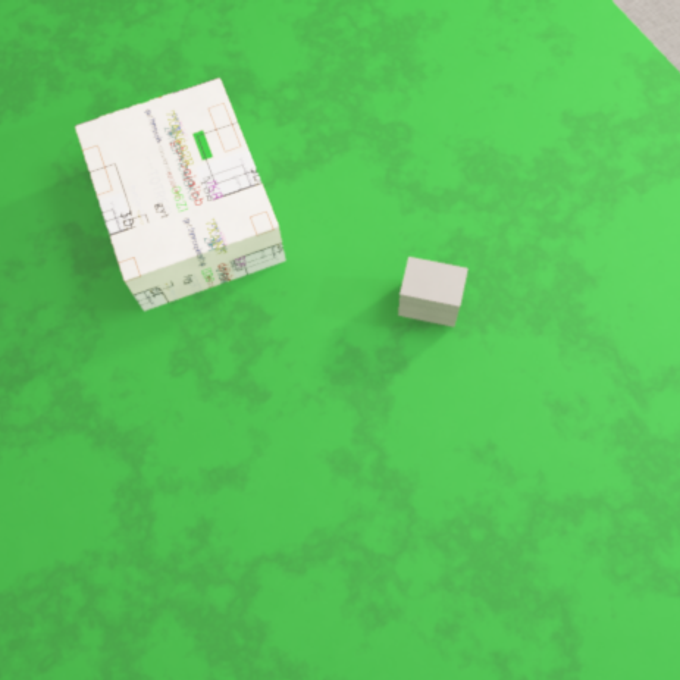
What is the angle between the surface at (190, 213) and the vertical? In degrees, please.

Around 90°.

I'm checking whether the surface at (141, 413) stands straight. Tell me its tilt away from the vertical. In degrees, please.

Around 90°.

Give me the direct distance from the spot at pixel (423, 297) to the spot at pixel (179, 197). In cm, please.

Around 28.8 cm.

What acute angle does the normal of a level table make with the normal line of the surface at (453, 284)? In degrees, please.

Around 0°.

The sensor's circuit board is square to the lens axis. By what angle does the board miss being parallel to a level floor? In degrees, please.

Around 20°.

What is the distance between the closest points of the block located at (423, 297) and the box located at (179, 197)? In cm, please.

Around 14.3 cm.

